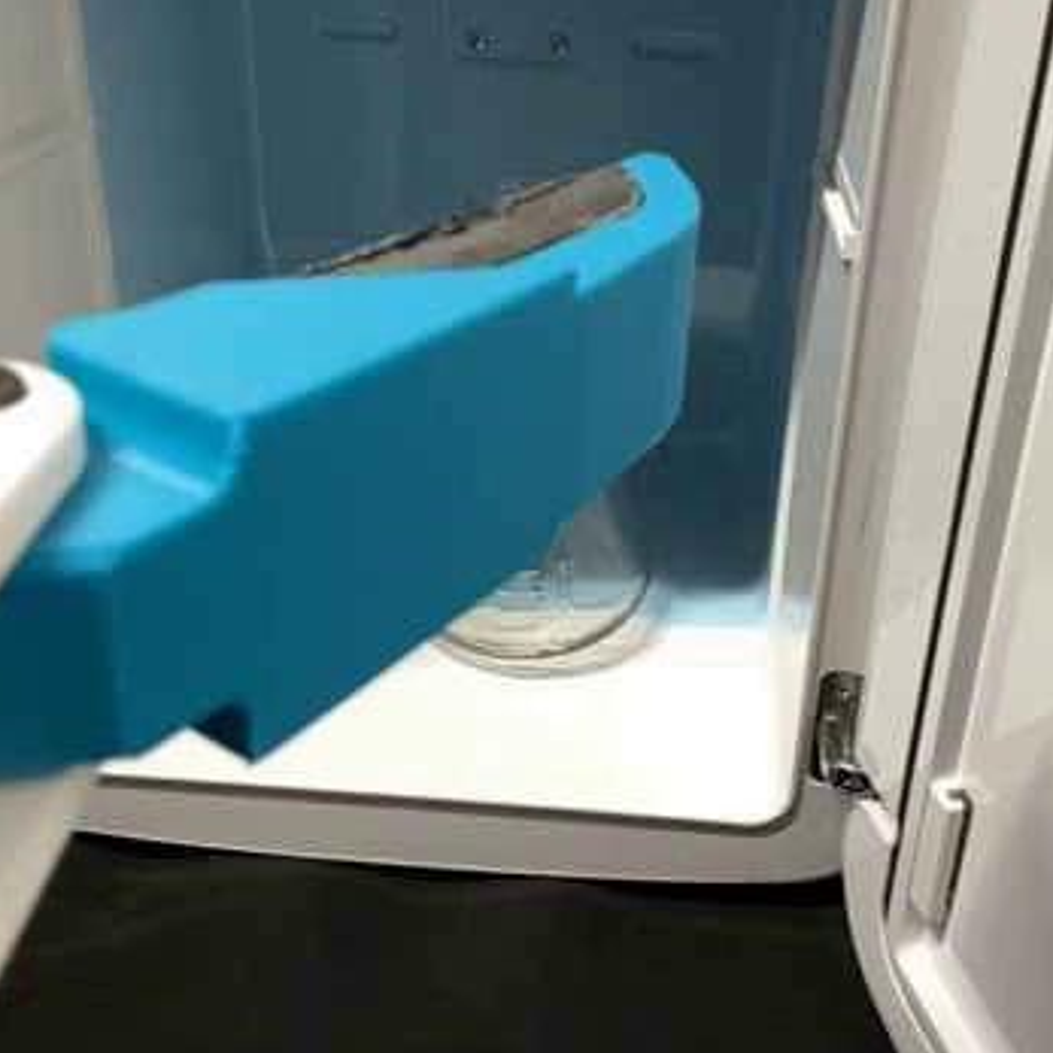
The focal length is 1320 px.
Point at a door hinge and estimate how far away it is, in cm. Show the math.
Location: (842, 693)
Opposite edges: (830, 672), (844, 789)
Size in the image = √((844 − 830)² + (789 − 672)²) = 118 px
Real size ≈ 2.8 cm
Distance from the camera = focal length × real size ÷ size in the image = 1320 × 2.8 ÷ 118 = 31.3 cm
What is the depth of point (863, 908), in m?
0.329
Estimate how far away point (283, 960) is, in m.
0.344
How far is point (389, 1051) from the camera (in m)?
0.322
